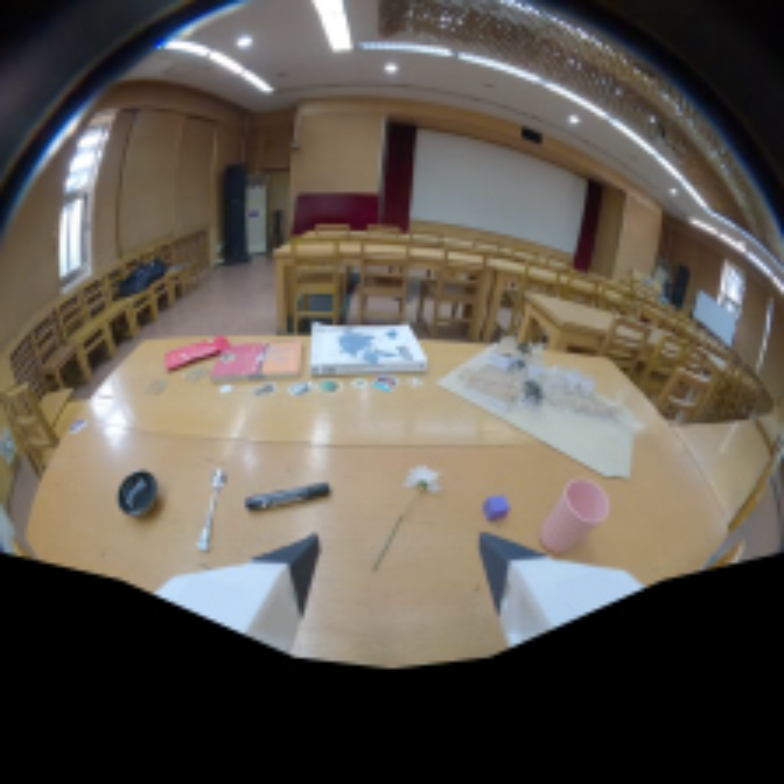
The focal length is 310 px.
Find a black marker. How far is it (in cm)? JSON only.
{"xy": [288, 498], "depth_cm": 41.6}
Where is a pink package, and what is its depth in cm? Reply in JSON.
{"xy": [197, 355], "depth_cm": 72.4}
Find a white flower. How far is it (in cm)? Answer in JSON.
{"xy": [418, 481], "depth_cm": 47.3}
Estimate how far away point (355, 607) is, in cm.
30.7
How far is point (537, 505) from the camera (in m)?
0.451
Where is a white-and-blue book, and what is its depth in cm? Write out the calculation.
Location: (369, 348)
Endpoints: (313, 348), (421, 348)
Size in the image = 421 - 313 = 108 px
Actual size ≈ 27.8 cm
Depth = focal length · actual size / size in the image = 310 · 27.8 / 108 = 79.8 cm
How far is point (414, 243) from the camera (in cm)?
234.2
